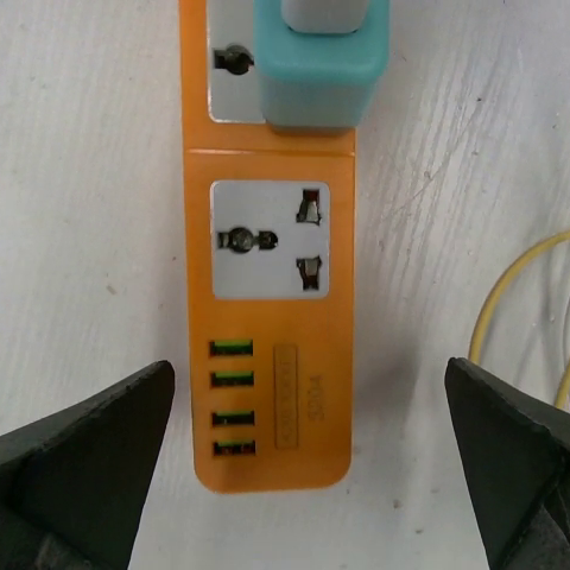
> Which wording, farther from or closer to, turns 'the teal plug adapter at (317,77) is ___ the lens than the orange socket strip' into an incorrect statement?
farther from
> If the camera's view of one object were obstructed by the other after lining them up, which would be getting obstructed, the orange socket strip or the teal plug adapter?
the orange socket strip
